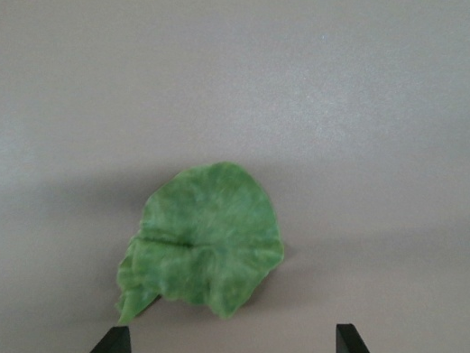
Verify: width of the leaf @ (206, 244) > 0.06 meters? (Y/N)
Y
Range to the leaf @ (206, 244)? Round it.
about 26 centimeters
